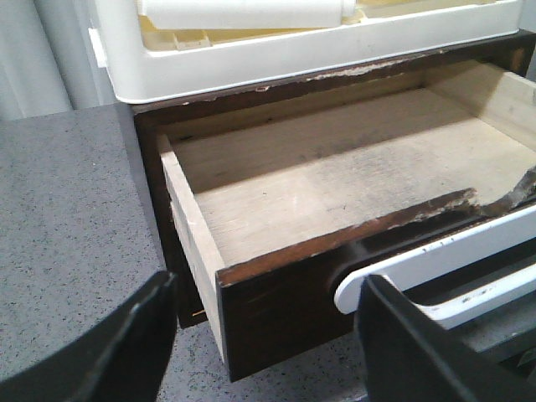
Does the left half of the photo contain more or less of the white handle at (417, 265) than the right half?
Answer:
less
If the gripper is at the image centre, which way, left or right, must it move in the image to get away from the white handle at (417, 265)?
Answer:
left
